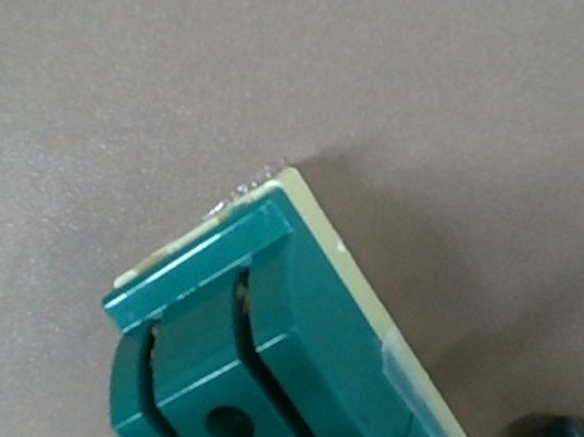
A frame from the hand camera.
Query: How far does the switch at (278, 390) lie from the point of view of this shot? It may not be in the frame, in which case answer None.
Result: 11.6 centimetres.
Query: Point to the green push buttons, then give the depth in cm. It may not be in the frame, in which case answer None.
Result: None
